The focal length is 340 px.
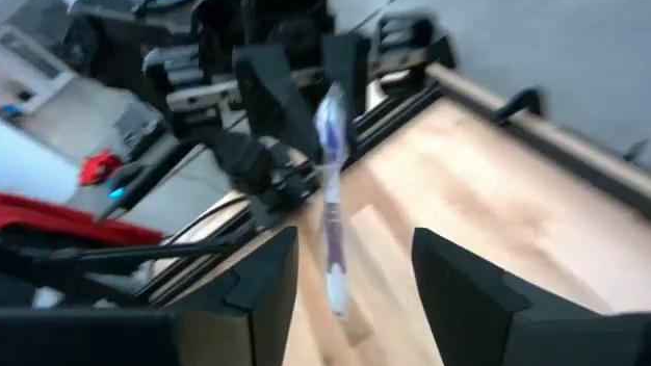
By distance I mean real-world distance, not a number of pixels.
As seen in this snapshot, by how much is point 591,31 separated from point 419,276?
2110 millimetres

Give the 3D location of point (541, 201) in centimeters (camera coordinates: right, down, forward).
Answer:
(27.3, 2.3, 42.6)

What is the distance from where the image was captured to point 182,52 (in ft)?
0.674

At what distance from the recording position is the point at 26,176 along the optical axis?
3.342m

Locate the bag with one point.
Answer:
(333,192)

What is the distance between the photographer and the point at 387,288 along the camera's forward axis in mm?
463

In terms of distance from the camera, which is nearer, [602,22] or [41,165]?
[602,22]

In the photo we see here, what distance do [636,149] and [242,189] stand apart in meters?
1.423

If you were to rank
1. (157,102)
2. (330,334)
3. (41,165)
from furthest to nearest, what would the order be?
(41,165) → (330,334) → (157,102)

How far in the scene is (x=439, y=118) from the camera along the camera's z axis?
0.597 m

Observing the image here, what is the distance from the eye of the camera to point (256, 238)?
658 mm

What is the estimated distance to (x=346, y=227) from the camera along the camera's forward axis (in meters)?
0.561

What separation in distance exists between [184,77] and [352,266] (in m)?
0.381

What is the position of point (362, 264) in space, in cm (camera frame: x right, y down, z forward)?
(5.5, 12.2, 50.4)

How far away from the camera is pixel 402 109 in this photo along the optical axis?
2.082 ft

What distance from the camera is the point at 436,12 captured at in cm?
239.5

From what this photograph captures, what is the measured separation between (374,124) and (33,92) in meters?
5.059

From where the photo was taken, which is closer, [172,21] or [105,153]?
[172,21]
